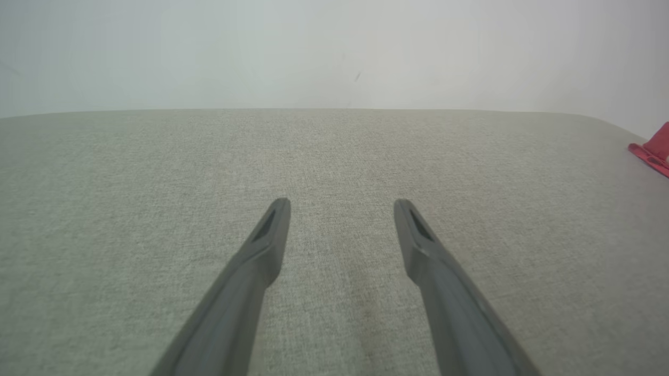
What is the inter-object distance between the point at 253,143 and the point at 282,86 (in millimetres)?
301

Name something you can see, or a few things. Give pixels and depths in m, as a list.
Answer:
- plain white wall [332, 49]: 0.480 m

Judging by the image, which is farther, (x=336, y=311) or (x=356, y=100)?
(x=356, y=100)

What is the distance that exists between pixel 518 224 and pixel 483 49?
1.702 ft

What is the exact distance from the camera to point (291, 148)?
0.234m

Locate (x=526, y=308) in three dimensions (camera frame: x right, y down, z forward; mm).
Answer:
(104, 65, 133)

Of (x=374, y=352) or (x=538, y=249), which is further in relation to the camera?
(x=538, y=249)

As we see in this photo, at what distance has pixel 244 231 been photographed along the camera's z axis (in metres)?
0.151

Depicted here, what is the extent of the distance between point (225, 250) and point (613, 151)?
0.435 meters

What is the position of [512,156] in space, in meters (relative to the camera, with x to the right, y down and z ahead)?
(0.181, -0.033, 0.260)

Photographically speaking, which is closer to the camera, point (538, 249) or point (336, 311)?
point (336, 311)

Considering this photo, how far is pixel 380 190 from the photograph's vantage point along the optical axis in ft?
0.635

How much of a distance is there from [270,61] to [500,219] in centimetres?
44.3

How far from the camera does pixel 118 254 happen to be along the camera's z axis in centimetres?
13.2

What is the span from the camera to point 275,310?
11.8cm

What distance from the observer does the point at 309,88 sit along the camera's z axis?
50.9 cm

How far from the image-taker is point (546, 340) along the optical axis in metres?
0.122

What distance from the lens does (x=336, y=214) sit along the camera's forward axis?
0.170 metres
